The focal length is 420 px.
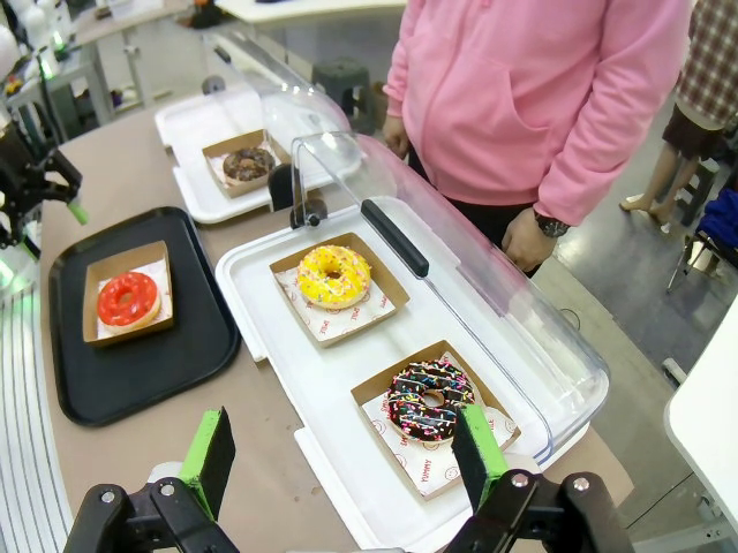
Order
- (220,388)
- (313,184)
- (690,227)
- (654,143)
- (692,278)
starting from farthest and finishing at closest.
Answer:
(654,143) → (690,227) → (692,278) → (313,184) → (220,388)

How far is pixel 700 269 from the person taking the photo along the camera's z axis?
69.60 inches

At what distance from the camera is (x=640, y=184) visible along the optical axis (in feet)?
7.399

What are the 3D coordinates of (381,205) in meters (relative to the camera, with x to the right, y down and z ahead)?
(0.012, -0.080, 0.419)

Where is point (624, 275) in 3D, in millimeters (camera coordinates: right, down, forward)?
(1202, -42, 1723)

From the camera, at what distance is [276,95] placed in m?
0.557

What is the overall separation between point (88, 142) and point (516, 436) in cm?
106.2

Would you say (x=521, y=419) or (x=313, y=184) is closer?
(x=521, y=419)

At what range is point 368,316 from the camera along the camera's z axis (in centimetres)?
52.7

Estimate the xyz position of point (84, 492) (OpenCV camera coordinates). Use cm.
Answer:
(-32.8, 24.0, 35.9)

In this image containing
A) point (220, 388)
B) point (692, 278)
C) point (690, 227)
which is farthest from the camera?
point (690, 227)

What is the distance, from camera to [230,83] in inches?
35.99

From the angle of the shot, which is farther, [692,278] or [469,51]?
[692,278]

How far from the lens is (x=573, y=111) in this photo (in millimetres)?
471

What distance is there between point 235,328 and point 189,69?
10.797 ft

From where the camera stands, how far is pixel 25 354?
602 mm

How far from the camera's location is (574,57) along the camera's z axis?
416 mm

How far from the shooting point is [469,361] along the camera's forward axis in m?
0.490

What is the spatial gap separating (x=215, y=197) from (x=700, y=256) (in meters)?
2.354

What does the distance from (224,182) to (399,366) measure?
0.444 m

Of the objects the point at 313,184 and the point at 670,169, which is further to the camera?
the point at 670,169

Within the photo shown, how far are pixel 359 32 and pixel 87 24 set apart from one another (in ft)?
6.690

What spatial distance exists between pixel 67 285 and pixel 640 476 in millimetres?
1650
